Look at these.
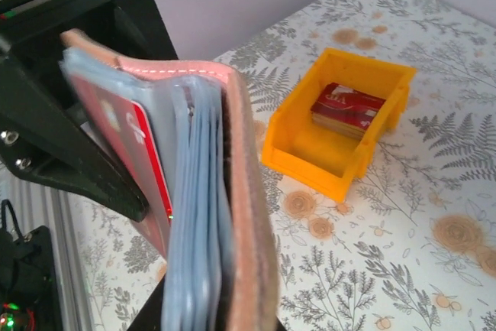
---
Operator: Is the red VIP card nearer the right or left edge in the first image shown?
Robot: left
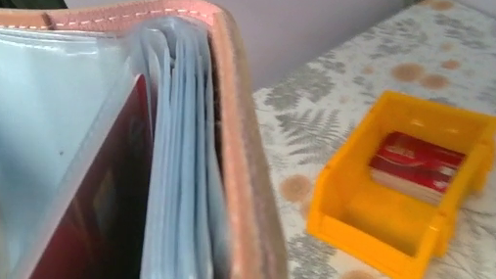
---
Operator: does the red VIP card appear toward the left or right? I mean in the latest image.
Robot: right
